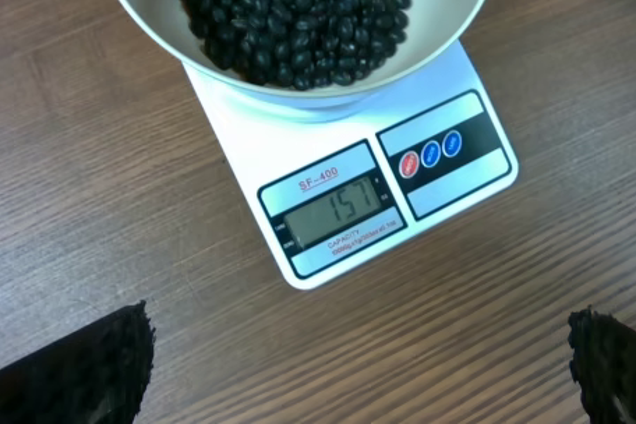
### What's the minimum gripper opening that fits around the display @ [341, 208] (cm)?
A grasp on the display @ [341, 208] requires a jaw opening of about 1.9 centimetres.

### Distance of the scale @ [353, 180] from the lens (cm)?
Along the camera's viewing axis, the scale @ [353, 180] is 25.7 centimetres out.

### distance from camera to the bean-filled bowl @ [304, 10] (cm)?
From where the picture was taken, the bean-filled bowl @ [304, 10] is about 23.3 centimetres away.

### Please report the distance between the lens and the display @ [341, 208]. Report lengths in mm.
The display @ [341, 208] appears at a camera distance of 254 millimetres.

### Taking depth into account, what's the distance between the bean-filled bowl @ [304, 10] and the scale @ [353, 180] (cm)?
From the bean-filled bowl @ [304, 10] to the scale @ [353, 180] it is 9.4 centimetres.

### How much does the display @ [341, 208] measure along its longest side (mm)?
The longest side of the display @ [341, 208] is approximately 53 millimetres.

